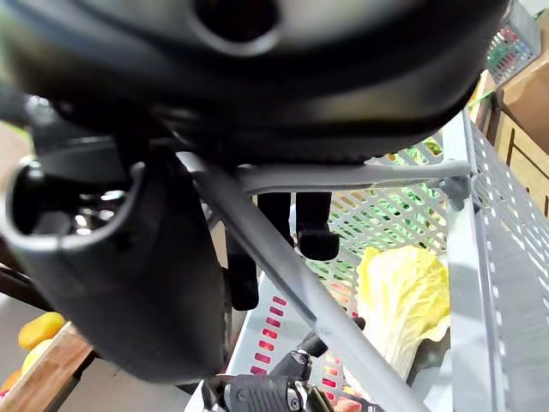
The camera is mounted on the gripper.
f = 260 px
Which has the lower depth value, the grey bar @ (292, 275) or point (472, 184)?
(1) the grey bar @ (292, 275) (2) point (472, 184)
1
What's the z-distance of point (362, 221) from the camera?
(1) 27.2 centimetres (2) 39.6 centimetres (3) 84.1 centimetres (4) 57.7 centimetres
1
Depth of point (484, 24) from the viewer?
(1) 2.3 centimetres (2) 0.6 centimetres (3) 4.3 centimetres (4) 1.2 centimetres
3
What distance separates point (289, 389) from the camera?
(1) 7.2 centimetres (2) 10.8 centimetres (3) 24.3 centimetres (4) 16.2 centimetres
4
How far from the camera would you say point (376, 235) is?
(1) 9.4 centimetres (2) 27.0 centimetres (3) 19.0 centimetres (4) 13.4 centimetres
2
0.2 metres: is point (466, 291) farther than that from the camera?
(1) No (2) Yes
1
